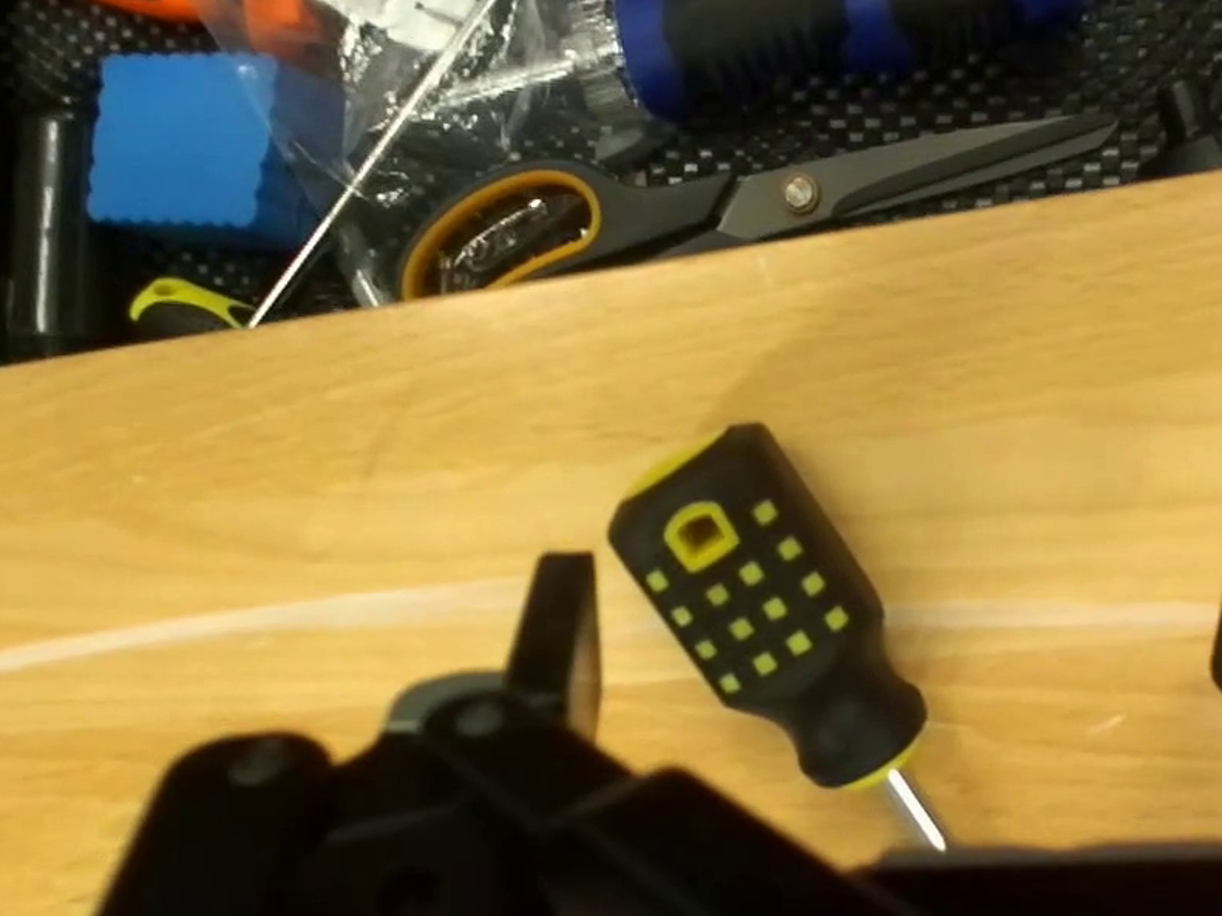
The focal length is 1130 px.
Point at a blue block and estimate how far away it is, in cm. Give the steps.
Pixel: (195, 183)
Endpoints: (94, 138), (339, 159)
Apparent span = √((339 − 94)² + (159 − 138)²) = 246 px
Actual span ≈ 6.9 cm
Depth = focal length × actual span / apparent span = 1130 × 6.9 / 246 = 31.7 cm
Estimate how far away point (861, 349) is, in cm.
19.1
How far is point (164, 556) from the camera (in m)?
0.22
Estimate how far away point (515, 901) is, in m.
0.11
